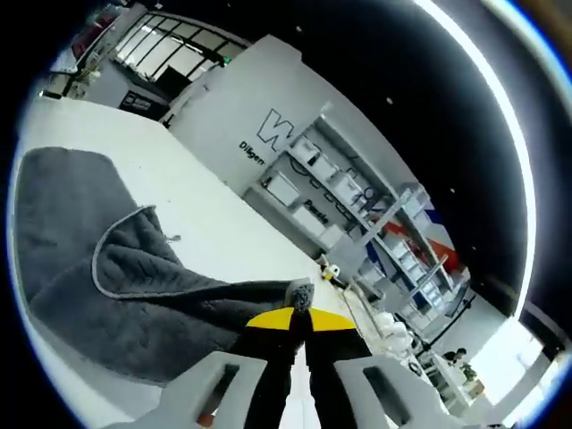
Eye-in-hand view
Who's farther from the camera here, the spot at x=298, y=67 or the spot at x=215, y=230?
the spot at x=298, y=67
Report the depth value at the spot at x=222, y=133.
2.25 m
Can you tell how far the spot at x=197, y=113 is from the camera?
2.11 m
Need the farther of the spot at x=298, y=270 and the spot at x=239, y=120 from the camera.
the spot at x=239, y=120
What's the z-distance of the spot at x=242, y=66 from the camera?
2.00 m
